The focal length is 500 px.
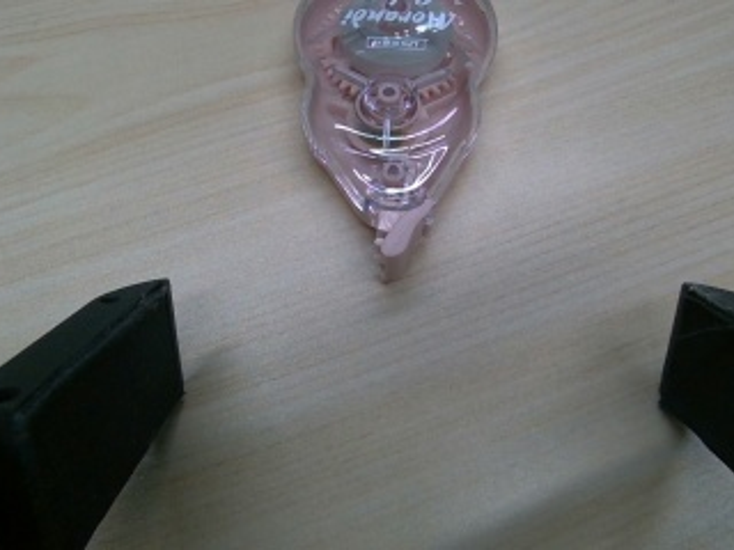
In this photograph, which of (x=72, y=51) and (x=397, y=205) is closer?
(x=397, y=205)

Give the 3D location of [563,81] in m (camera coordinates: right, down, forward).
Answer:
(0.053, -0.052, 0.133)

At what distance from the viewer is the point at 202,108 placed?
131 mm

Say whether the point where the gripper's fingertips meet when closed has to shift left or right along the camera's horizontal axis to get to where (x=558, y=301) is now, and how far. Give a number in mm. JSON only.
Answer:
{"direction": "right", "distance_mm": 29}

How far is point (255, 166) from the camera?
0.402ft

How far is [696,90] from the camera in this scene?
0.430ft

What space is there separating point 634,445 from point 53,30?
0.183 m

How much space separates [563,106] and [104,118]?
120 millimetres

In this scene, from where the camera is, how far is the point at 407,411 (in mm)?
96

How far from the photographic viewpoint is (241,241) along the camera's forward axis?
0.372 feet

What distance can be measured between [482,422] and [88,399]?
6.7 cm

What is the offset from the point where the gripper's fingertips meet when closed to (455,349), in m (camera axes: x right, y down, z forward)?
(0.006, 0.008, -0.012)

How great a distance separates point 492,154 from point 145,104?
0.091m

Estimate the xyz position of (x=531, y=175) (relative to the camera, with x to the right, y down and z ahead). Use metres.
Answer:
(0.040, -0.024, 0.120)

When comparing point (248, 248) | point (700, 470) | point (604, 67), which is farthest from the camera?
point (604, 67)

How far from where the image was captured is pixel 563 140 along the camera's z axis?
0.408ft

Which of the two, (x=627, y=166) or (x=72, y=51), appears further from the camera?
(x=72, y=51)

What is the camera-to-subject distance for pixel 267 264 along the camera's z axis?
11.1 centimetres

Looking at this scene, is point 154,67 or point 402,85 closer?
point 402,85

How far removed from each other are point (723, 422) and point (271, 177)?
101mm

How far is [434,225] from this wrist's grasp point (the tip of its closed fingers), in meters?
0.019

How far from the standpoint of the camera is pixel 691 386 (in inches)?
3.09

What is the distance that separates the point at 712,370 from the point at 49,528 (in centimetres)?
9.3

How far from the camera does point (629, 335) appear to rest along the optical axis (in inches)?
4.02

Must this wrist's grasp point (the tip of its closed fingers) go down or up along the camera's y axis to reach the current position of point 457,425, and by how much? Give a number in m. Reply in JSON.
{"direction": "down", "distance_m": 0.021}

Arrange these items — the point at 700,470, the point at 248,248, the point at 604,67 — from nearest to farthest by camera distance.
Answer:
the point at 700,470, the point at 248,248, the point at 604,67

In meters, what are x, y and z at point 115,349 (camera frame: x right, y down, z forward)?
(-0.035, 0.010, 0.069)
